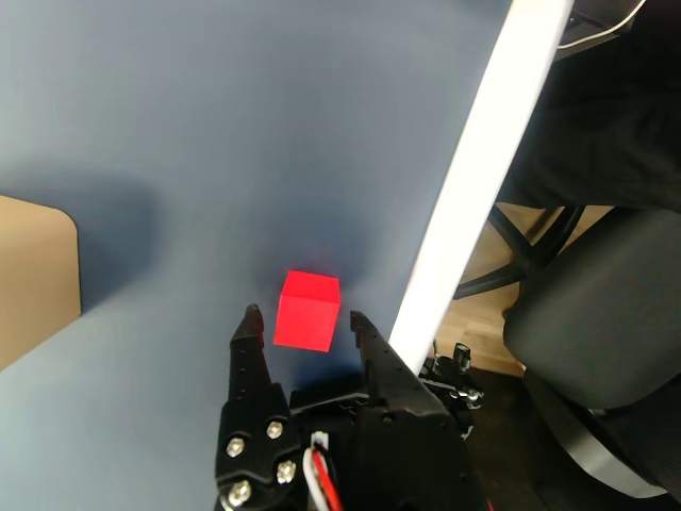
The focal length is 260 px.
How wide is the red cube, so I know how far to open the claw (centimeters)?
roughly 3.2 centimeters
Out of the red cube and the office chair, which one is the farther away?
the office chair
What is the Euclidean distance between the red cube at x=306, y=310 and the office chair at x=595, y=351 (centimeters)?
roughly 49.2 centimeters
